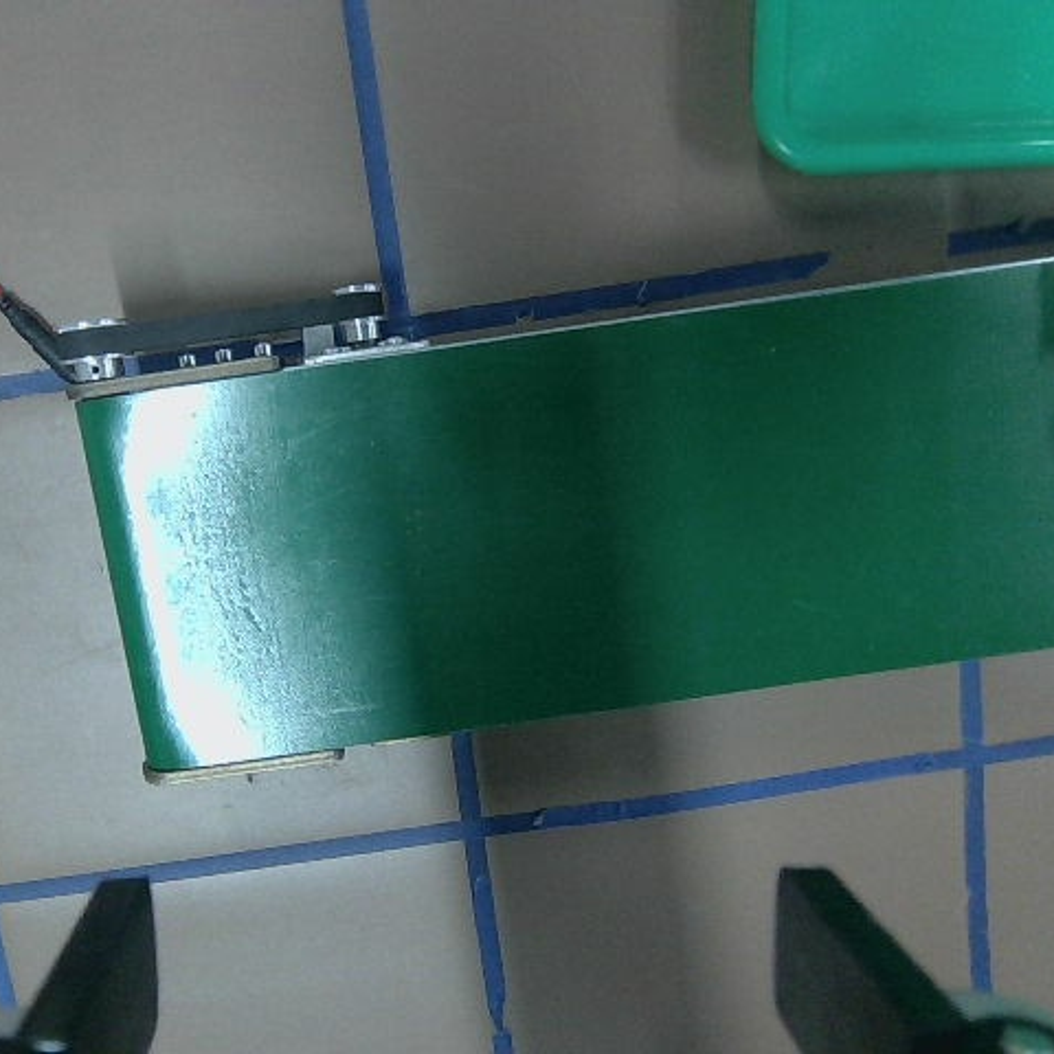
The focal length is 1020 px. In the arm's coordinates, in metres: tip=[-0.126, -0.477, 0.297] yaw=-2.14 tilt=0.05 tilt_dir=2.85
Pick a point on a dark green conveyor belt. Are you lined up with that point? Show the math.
Dark green conveyor belt: pixel (802, 488)
Where the gripper would land: (406, 586)
Offset right in the image ≈ 0.151 m
Offset up in the image ≈ 0.034 m
Image right, in the arm's axes = (cos(yaw), sin(yaw)) = (cos(-2.14), sin(-2.14)) = (-0.539, -0.842)
Image up, in the arm's axes = (-sin(yaw), cos(yaw)) = (0.842, -0.539)
Move = offset right × image right + offset up × image up = 0.151 × (-0.539, -0.842) + 0.034 × (0.842, -0.539) = (-0.053, -0.145) m
Goal = tip + move = (-0.126, -0.477) + (-0.053, -0.145) = (-0.179, -0.622) m
Length of the move = √((-0.053)² + (-0.145)²) = 0.154 m
Lined up (within 0.02 m)? 0.154 ≥ 0.02, so no
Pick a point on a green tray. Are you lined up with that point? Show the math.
Green tray: pixel (870, 86)
Where the gripper would land: (406, 586)
Offset right in the image ≈ 0.199 m
Offset up in the image ≈ 0.194 m
Image right, in the arm's axes = (cos(yaw), sin(yaw)) = (cos(-2.14), sin(-2.14)) = (-0.539, -0.842)
Image up, in the arm's axes = (-sin(yaw), cos(yaw)) = (0.842, -0.539)
Move = offset right × image right + offset up × image up = 0.199 × (-0.539, -0.842) + 0.194 × (0.842, -0.539) = (0.056, -0.272) m
Goal = tip + move = (-0.126, -0.477) + (0.056, -0.272) = (-0.070, -0.749) m
Length of the move = √(0.056² + (-0.272)²) = 0.278 m
Lined up (within 0.02 m)? 0.278 ≥ 0.02, so no
